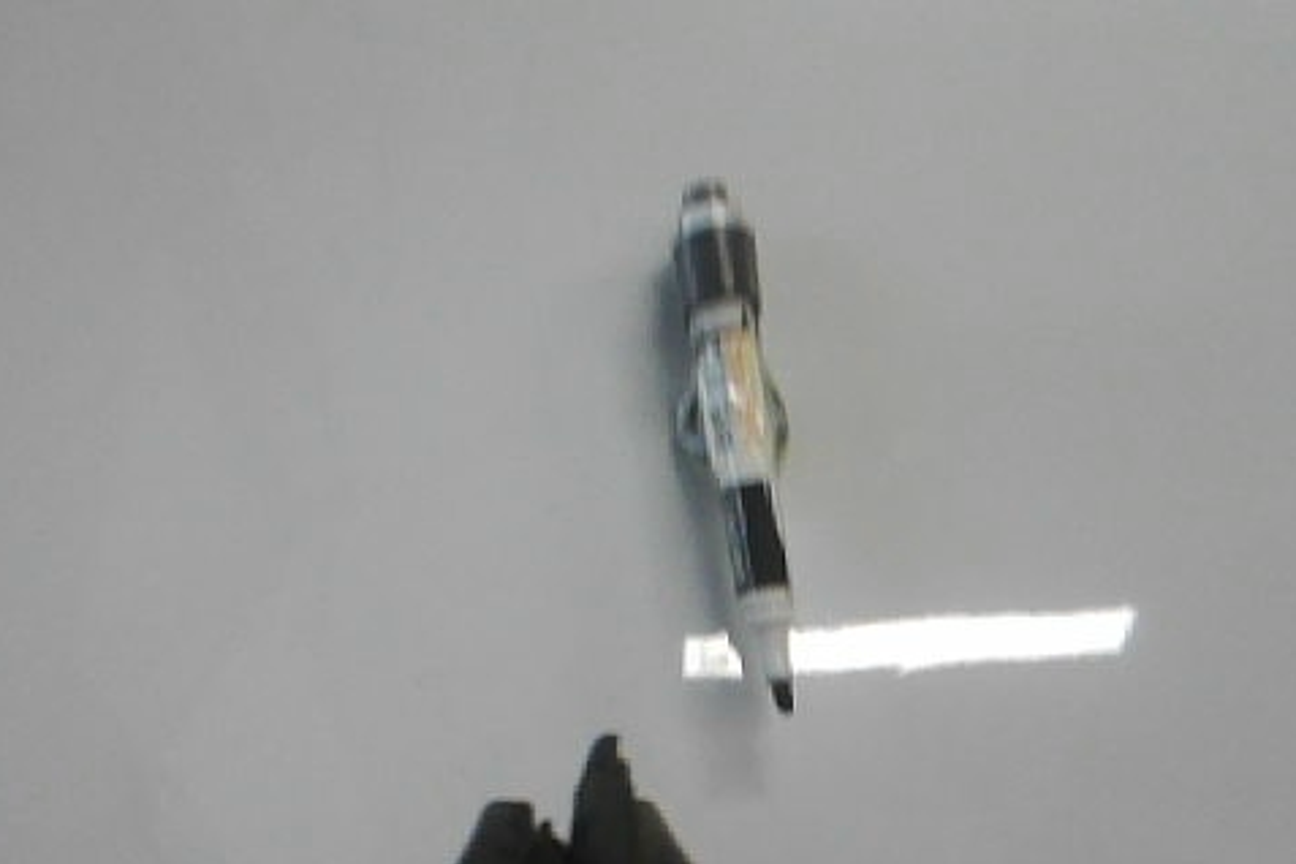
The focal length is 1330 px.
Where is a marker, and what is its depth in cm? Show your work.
Location: (732, 427)
Edge pixels: (724, 185), (737, 614)
Size in the image = sqrt((737 - 724)^2 + (614 - 185)^2) = 429 px
True size: about 11.6 cm
Depth = focal length * true size / size in the image = 1330 * 11.6 / 429 = 36.0 cm
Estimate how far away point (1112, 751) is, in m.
0.35
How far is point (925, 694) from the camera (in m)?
0.36
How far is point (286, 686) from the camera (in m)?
0.37
